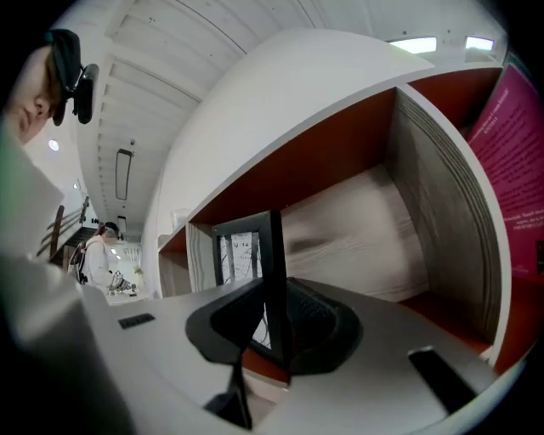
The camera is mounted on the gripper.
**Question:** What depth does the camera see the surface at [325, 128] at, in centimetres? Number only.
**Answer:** 9.1

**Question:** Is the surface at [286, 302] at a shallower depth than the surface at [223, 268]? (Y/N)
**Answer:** Y.

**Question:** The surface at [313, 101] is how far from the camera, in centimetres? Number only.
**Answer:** 23.4

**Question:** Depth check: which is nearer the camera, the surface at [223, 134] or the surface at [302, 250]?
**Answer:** surface at [302, 250]

